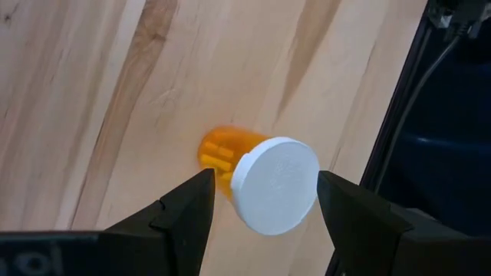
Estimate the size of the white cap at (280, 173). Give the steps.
Real span: about 4.5 cm
Opposite edges: (253, 228), (297, 141)
Apparent span = sqrt((297 - 253)^2 + (228 - 141)^2) = 97 px
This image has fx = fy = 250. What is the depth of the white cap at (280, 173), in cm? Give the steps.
Distance = focal length * real span / apparent span = 250 * 4.5 / 97 = 11.6 cm
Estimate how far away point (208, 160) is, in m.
0.155
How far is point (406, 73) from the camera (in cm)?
26.1
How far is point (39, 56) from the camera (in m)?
0.115
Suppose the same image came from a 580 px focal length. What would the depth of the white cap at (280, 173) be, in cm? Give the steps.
Distance = focal length * real span / apparent span = 580 * 4.5 / 97 = 26.9 cm
